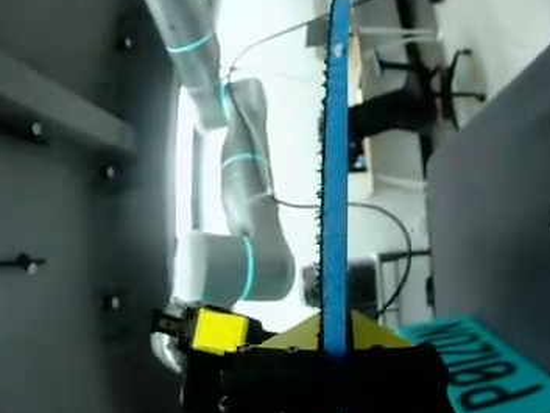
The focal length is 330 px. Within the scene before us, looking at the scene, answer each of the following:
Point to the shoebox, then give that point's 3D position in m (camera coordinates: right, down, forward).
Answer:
(499, 390), at (0.252, 0.228, 0.280)

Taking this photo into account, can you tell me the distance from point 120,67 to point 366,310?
359.4 cm

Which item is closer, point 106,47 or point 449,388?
point 449,388

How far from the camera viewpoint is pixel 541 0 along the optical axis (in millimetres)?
897

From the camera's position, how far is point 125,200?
3.251m

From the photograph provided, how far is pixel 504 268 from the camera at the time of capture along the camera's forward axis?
1.346 ft

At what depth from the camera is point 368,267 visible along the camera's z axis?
268.1 centimetres

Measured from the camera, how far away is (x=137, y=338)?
314.5cm

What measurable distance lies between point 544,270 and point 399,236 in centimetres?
286.0

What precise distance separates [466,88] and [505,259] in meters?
2.075

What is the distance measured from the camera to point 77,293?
2469mm

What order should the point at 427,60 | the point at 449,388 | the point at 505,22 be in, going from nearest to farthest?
the point at 449,388 → the point at 505,22 → the point at 427,60

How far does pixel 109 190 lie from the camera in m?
3.131

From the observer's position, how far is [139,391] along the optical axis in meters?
2.972

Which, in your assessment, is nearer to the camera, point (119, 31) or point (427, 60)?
point (427, 60)

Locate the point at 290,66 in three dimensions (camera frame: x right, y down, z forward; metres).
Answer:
(0.129, -1.521, 3.365)

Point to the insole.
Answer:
(334, 169)

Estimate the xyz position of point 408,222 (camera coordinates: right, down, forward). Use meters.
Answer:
(1.295, 0.161, 3.015)

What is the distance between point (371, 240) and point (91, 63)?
3330 mm
